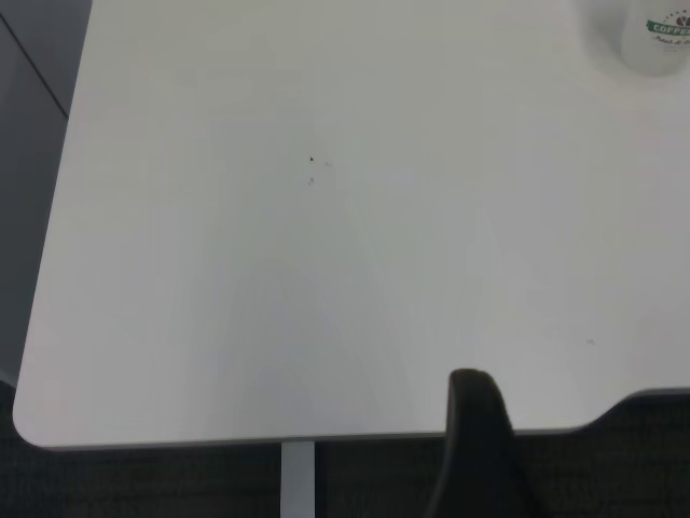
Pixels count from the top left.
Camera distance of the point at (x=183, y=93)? 59.9 centimetres
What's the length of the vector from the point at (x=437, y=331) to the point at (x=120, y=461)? 93.2 centimetres
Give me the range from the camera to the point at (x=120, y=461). 122.4 centimetres
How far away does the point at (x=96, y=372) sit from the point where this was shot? 49.1 centimetres
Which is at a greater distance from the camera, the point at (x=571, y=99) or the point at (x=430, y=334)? The point at (x=571, y=99)
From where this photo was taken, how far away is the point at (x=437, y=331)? 49.3 centimetres
